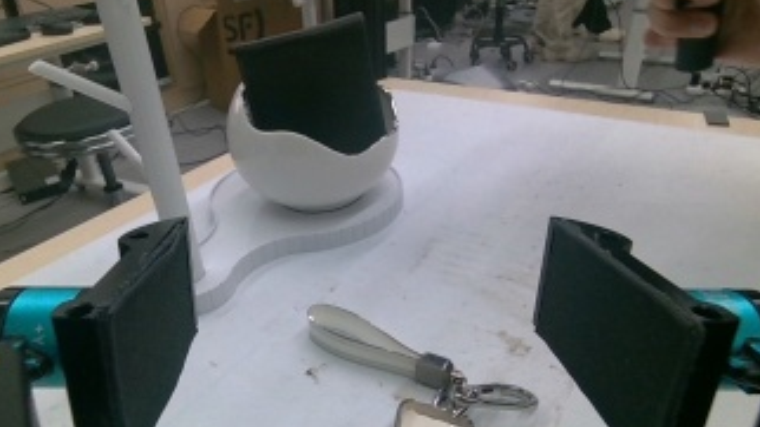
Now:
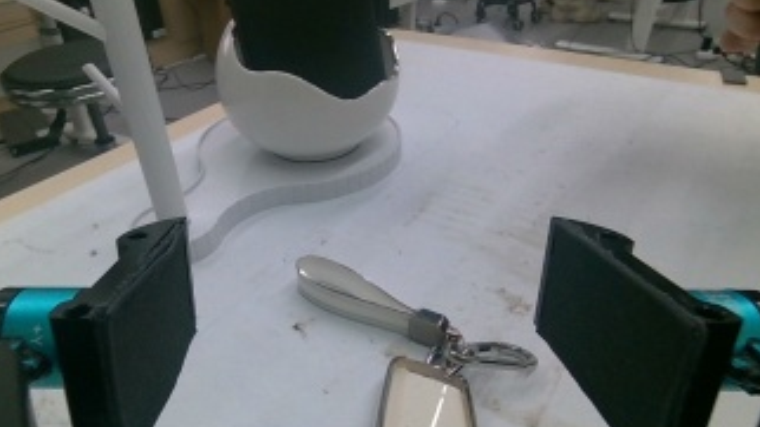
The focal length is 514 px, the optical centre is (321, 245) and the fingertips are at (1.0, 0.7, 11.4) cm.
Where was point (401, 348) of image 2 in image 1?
[409, 391]
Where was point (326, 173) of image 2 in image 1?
[332, 223]
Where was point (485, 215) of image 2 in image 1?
[484, 260]
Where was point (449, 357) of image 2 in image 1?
[454, 399]
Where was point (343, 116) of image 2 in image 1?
[347, 170]
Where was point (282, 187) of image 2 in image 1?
[291, 237]
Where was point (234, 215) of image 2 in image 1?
[246, 266]
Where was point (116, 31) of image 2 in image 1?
[140, 100]
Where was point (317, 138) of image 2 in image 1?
[322, 189]
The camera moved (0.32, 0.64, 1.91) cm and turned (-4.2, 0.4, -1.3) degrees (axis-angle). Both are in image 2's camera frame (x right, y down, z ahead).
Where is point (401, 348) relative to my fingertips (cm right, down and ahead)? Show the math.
In image 1: (409, 391)
Lens distortion: small
Corrected for the turn = (409, 391) rotated by (4.2, -0.4, 1.3) degrees = (401, 353)
Disparity in y = 353 - 348 = 5 px, too small to triangulate
Depth by eye: about 25.3 cm
Right of the camera = (x - centre x) * depth / focal length = (401 - 321) * 25.3 / 514 = 3.9 cm
Down from the camera = (y - centre y) * depth / focal length = (348 - 245) * 25.3 / 514 = 5.1 cm
Offset = (right, down, depth) - fingertips = (3.9, 5.1, 25.3) - (1.0, 0.7, 11.4) = (2.9, 4.4, 13.9) cm
If I closed now, would that point be between the fingertips? no
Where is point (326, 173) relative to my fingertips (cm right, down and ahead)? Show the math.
In image 1: (332, 223)
Lens distortion: small, but the shift is too small to rely on once the turn is undone
Depth by eye: about 37.2 cm
Right of the camera = (x - centre x) * depth / focal length = (326 - 321) * 37.2 / 514 = 0.4 cm
Down from the camera = (y - centre y) * depth / focal length = (173 - 245) * 37.2 / 514 = -5.2 cm
Offset = (right, down, depth) - fingertips = (0.4, -5.2, 37.2) - (1.0, 0.7, 11.4) = (-0.6, -5.9, 25.8) cm
If I closed now, would that point be between the fingertips? no
